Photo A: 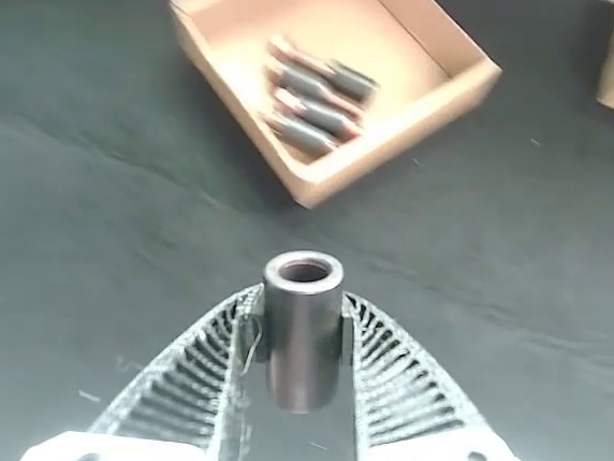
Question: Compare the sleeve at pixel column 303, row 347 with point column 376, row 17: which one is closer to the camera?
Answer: sleeve at pixel column 303, row 347

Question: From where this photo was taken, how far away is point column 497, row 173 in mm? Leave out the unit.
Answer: 365

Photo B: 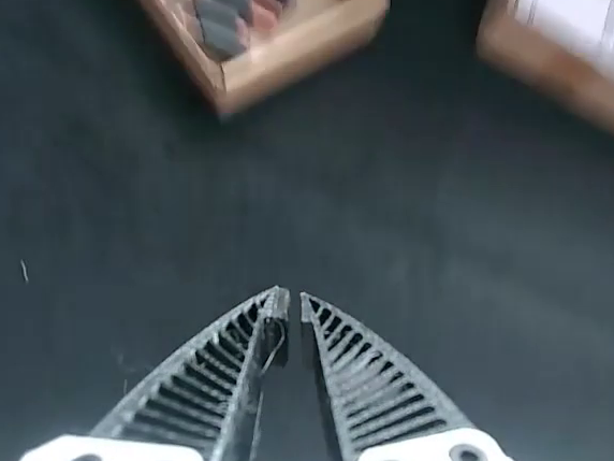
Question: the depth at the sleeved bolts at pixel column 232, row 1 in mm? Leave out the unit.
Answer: 398

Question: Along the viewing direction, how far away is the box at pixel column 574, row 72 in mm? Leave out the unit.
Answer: 451

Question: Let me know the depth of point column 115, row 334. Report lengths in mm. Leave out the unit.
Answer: 304

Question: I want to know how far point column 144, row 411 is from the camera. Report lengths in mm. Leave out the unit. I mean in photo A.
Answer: 89

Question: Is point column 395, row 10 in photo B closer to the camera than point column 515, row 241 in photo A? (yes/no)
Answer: No.

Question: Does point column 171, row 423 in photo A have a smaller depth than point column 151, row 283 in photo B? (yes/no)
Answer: Yes.

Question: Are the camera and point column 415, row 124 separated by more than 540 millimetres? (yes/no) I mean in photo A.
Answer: No.

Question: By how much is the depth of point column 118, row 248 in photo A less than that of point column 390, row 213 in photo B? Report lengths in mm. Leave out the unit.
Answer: 57

